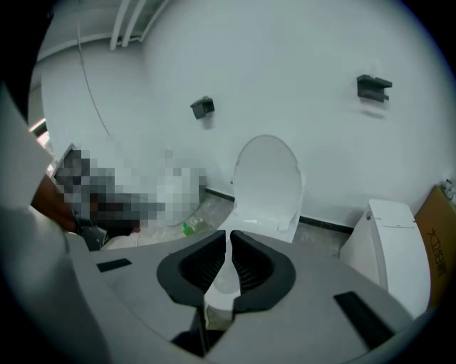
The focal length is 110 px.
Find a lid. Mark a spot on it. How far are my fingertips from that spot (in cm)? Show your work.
Where the fingertips would meet: pixel (222, 229), depth ≈ 10.7 cm
Lid: pixel (266, 182), depth ≈ 50.3 cm
Forward = object depth − fingertip depth = 50.3 − 10.7 = 39.6 cm
Right of the fingertips ≈ 18.8 cm
Down from the fingertips ≈ -3.8 cm
Distance = √(forward² + right² + down²) = √(39.6² + 18.8² + (-3.8)²) = 44.0 cm
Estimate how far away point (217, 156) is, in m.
1.06
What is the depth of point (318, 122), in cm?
46.3
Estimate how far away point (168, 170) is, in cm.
117.0
